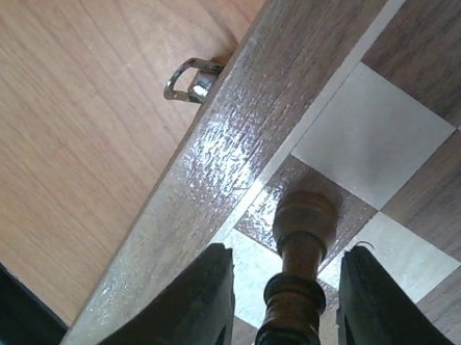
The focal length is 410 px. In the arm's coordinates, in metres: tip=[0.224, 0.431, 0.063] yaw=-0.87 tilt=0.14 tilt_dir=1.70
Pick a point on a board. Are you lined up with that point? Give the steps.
Board: pixel (442, 51)
Going straight down, the gripper lands at: (291, 267)
Gap right in the image: about 0.032 m
Gap up in the image: about 0.047 m
Image right, in the arm's axes = (cos(yaw), sin(yaw)) = (cos(-0.87), sin(-0.87)) = (0.645, -0.764)
Image up, in the arm's axes = (-sin(yaw), cos(yaw)) = (0.764, 0.645)
Move = gap right * image right + gap up * image up = 0.032 * (0.645, -0.764) + 0.047 * (0.764, 0.645) = (0.057, 0.006) m
Goal = tip + move = (0.224, 0.431) + (0.057, 0.006) = (0.281, 0.437) m
Length of the move = sqrt(0.057^2 + 0.006^2) = 0.057 m
Lined up (within 0.02 m)? 0.057 >= 0.02, so no
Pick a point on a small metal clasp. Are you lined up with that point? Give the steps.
Small metal clasp: pixel (190, 79)
Going straight down, the gripper lands at: (291, 267)
Gap right in the image: about -0.034 m
Gap up in the image: about 0.034 m
Image right, in the arm's axes = (cos(yaw), sin(yaw)) = (cos(-0.87), sin(-0.87)) = (0.645, -0.764)
Image up, in the arm's axes = (-sin(yaw), cos(yaw)) = (0.764, 0.645)
Move = gap right * image right + gap up * image up = -0.034 * (0.645, -0.764) + 0.034 * (0.764, 0.645) = (0.004, 0.048) m
Goal = tip + move = (0.224, 0.431) + (0.004, 0.048) = (0.228, 0.479) m
Length of the move = sqrt(0.004^2 + 0.048^2) = 0.048 m
Lined up (within 0.02 m)? 0.048 >= 0.02, so no
